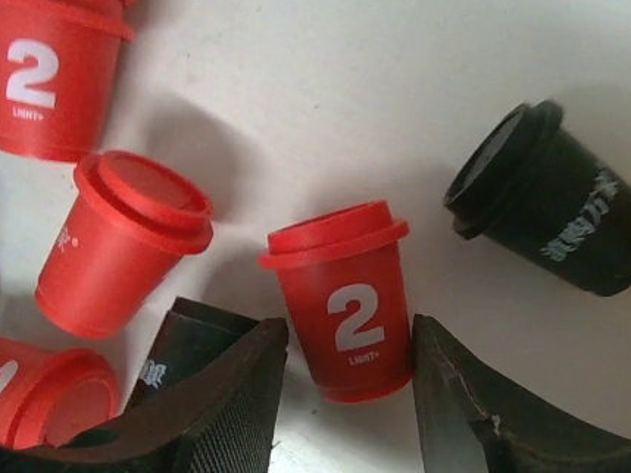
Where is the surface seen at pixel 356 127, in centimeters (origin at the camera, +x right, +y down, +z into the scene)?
(1.1, -2.9, 15.7)

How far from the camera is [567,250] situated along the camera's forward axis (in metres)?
0.123

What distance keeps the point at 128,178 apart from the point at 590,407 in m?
0.128

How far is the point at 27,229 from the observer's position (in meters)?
0.174

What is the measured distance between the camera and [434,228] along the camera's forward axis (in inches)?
5.98

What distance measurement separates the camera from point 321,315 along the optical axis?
13.0 cm

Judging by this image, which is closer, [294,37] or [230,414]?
[230,414]

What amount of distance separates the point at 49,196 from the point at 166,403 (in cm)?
10.5

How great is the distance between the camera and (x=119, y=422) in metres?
0.084

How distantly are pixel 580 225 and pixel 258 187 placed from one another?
84 mm

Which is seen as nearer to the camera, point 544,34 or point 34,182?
point 544,34

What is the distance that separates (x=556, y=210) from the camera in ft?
0.392

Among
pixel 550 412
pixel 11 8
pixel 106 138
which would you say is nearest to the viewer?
pixel 550 412

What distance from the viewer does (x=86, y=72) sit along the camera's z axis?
14.9cm

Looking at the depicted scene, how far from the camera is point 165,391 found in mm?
97

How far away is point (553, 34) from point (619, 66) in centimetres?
1.9

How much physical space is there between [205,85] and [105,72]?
0.086 feet

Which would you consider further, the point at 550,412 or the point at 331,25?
the point at 331,25

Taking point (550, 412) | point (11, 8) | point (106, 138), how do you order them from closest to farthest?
1. point (550, 412)
2. point (11, 8)
3. point (106, 138)

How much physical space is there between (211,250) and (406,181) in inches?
2.26

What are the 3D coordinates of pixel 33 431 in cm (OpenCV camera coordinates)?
(-6.6, 4.5, 13.5)

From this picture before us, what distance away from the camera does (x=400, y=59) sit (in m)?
0.156

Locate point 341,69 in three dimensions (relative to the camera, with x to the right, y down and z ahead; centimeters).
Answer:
(0.7, -4.5, 15.9)
